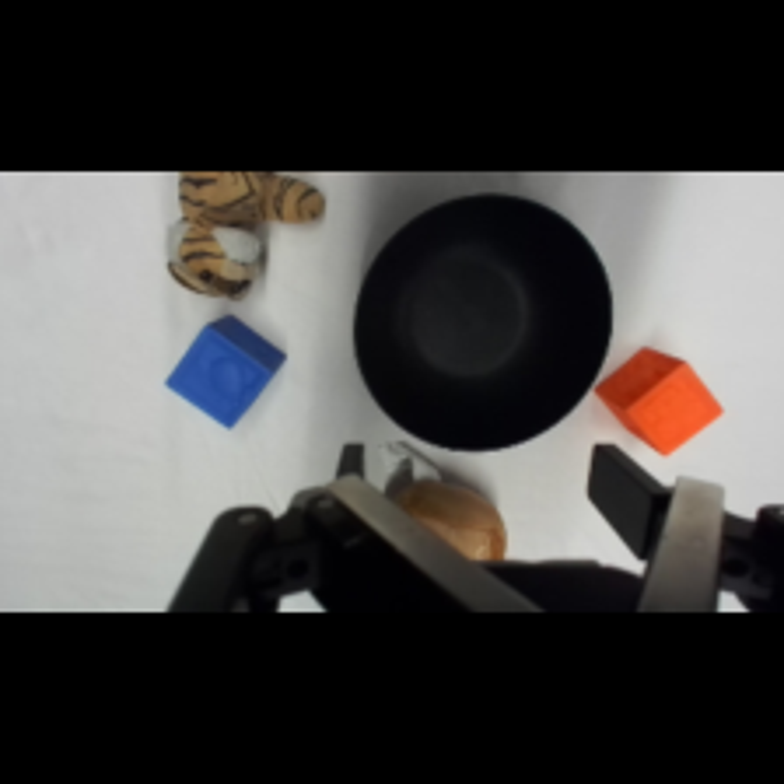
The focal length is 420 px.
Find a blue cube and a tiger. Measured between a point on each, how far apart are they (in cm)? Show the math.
Blue cube: pixel (225, 372), depth ≈ 29.2 cm
Tiger: pixel (232, 229), depth ≈ 27.1 cm
Gap across the image ≈ 9.2 cm
Depth gap = 29.2 - 27.1 = 2.1 cm
Straight-line distance = √(gap across the image² + depth gap²) = √(9.2² + 2.1²) = 9.4 cm
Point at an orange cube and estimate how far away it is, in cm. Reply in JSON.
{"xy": [659, 400], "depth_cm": 31.8}
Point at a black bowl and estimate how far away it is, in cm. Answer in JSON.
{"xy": [484, 320], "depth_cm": 33.8}
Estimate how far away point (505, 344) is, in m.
0.344
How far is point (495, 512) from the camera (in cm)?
34.4
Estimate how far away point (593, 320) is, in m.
0.297
